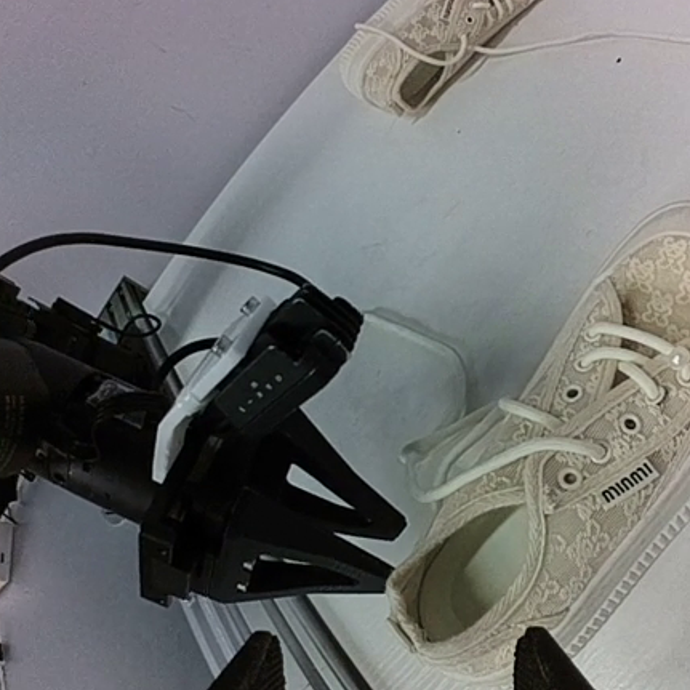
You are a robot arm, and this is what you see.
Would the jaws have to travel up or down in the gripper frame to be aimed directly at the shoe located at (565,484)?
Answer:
down
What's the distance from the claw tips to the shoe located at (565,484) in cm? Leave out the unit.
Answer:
11.4
